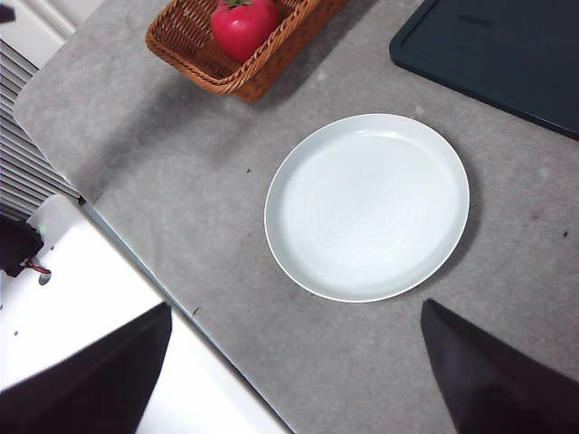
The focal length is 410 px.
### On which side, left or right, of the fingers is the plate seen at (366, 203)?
Right

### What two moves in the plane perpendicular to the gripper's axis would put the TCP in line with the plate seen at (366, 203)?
Right 2.6 inches and down 2.2 inches

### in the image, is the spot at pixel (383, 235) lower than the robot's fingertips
Nope

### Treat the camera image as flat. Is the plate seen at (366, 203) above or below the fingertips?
Above

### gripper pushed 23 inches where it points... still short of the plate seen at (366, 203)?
Nope

